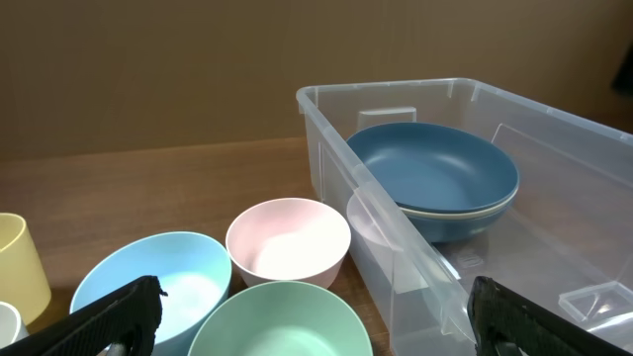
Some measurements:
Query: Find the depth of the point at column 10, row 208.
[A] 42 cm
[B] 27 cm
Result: A
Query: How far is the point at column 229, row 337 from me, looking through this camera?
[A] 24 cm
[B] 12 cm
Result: A
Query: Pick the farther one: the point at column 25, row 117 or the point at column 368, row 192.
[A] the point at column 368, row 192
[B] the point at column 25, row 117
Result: B
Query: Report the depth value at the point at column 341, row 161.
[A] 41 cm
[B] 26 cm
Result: B
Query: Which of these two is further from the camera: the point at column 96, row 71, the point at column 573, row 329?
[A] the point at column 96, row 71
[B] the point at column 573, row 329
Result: A
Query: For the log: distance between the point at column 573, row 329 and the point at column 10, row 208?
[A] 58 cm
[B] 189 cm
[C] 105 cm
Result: A
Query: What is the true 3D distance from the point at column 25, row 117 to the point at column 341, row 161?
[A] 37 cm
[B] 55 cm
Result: B
